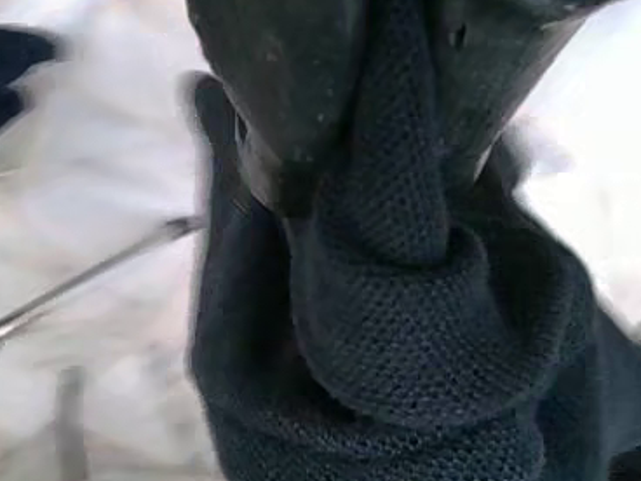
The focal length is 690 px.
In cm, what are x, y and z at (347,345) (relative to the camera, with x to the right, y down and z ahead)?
(0.2, 0.9, 6.2)

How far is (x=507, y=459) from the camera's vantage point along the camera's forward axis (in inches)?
2.62

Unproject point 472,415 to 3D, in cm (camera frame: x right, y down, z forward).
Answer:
(1.4, 1.6, 6.2)

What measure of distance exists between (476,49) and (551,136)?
0.947 metres

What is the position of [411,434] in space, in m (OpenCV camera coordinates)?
(0.009, 0.018, 0.065)

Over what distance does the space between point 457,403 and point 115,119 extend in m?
0.992

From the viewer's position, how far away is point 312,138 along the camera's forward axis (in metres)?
0.063

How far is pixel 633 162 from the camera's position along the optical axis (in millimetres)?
965

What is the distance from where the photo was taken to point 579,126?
0.938m

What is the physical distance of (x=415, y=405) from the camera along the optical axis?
2.41 inches

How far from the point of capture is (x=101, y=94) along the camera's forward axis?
972mm

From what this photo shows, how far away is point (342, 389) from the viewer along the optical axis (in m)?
0.064

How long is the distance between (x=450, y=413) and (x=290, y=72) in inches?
1.28

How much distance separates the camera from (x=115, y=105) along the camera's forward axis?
0.979 m

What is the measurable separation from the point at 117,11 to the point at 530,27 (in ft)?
3.107

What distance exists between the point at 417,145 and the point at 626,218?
3.446 ft

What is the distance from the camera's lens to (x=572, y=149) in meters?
0.957
